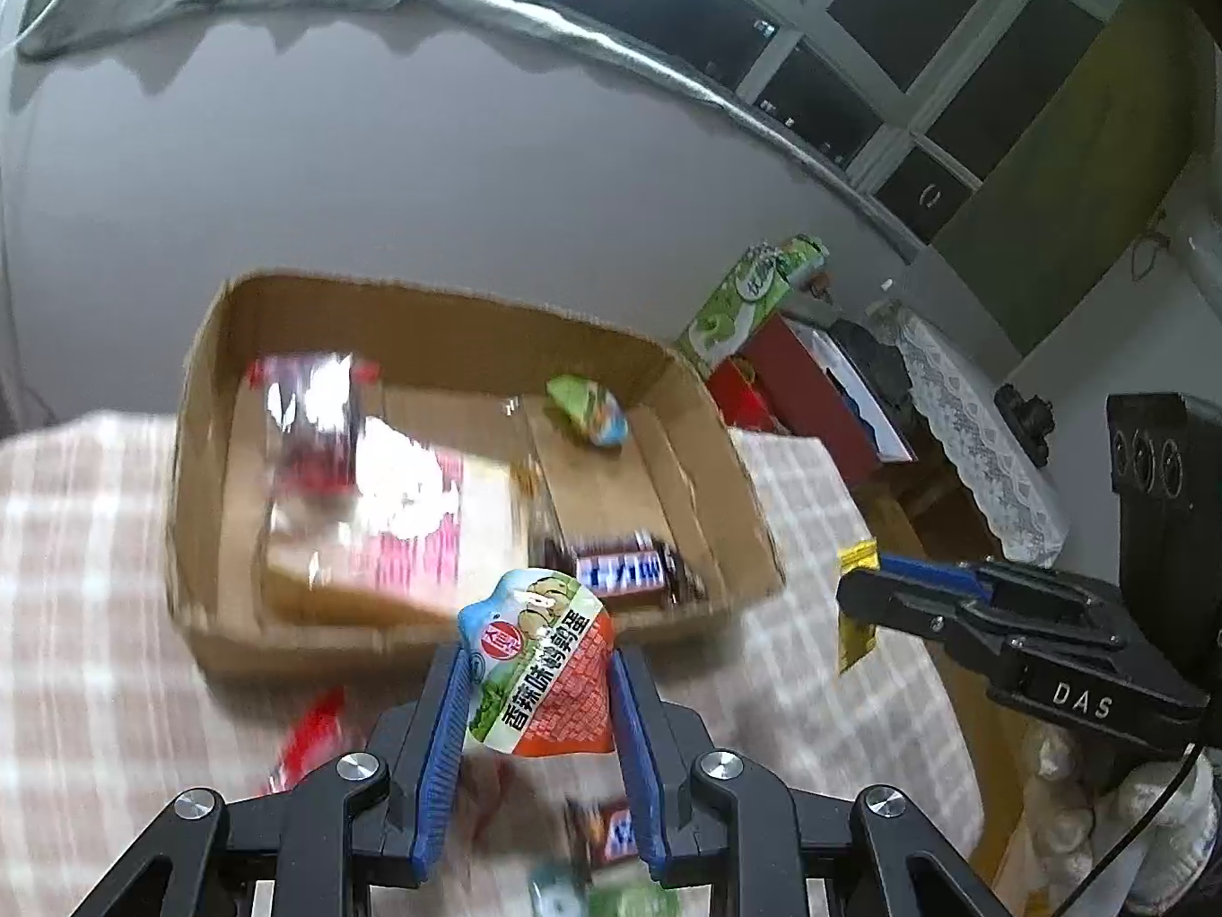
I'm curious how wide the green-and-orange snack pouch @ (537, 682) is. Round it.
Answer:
3cm.
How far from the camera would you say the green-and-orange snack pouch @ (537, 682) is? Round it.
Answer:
11cm.
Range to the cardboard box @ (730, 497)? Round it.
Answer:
28cm.
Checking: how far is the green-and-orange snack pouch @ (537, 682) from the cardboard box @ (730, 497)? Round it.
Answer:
20cm.
